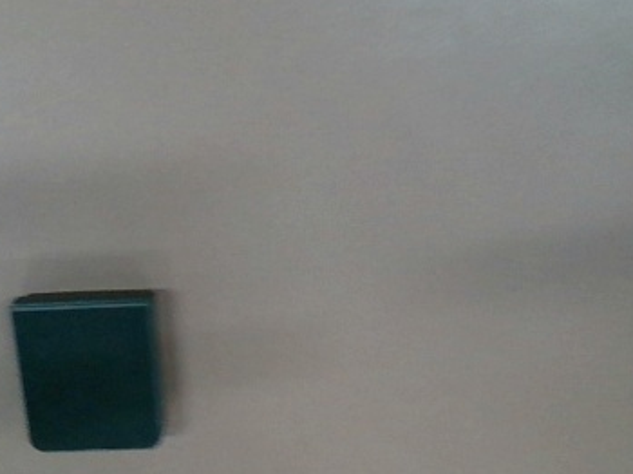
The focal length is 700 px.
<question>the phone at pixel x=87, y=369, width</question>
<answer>7.8 centimeters</answer>
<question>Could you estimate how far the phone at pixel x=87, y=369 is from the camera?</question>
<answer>35.1 centimeters</answer>
